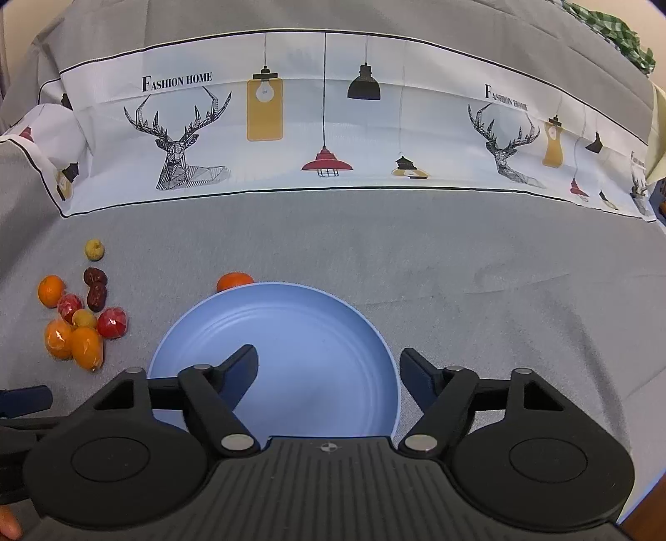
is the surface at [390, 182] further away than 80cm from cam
No.

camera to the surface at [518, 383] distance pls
About 7.7cm.

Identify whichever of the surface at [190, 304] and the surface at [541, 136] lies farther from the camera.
The surface at [541, 136].

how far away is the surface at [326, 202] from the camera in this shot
About 42.2cm.

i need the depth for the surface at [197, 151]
About 46.4cm.

